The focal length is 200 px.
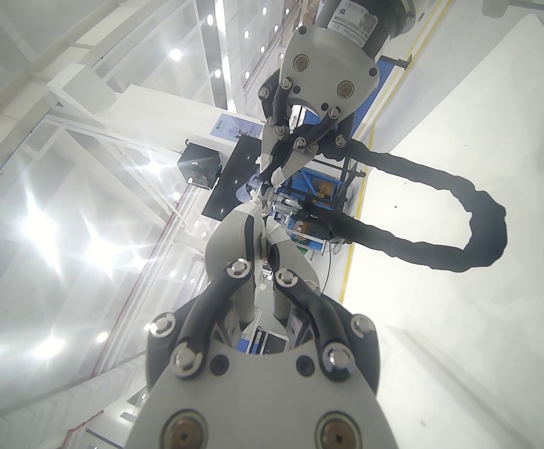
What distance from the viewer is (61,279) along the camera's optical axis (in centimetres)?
378.5

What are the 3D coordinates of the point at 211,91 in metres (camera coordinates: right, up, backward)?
(-1.471, 3.719, -5.576)

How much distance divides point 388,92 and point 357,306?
10.712ft

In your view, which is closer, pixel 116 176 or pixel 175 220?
pixel 116 176

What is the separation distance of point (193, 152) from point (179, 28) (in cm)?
330.4

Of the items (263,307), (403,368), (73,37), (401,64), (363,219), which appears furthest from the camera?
(73,37)

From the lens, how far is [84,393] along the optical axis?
391.9cm

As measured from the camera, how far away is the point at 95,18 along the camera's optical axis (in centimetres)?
388.5

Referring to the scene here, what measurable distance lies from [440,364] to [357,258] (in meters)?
0.404

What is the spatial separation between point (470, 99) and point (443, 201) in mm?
244

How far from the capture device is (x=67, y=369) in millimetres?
3984

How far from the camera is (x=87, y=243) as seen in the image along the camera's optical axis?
167.38 inches

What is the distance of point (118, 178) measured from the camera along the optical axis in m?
4.770

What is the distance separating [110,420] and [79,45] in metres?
8.509

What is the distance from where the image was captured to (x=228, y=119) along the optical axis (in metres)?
3.860

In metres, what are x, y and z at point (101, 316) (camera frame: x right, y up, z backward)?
(-3.970, -2.229, -4.730)

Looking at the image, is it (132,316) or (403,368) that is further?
(132,316)

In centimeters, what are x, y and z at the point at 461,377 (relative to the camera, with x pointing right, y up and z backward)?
(27.2, -21.1, -25.0)

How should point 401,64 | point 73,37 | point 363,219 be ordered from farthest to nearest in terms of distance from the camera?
point 73,37 → point 401,64 → point 363,219

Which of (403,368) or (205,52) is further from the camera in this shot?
(205,52)

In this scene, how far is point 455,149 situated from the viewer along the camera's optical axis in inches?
16.08

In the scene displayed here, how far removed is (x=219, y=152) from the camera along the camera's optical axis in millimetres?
3985

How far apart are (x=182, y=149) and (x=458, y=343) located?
4.826 metres
